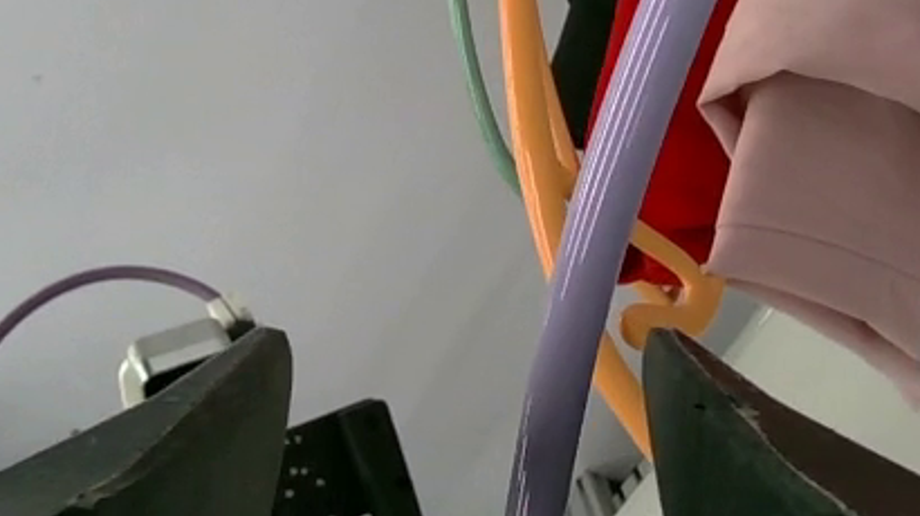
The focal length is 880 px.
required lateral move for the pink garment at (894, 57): right
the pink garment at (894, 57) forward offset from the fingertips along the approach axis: 10 cm
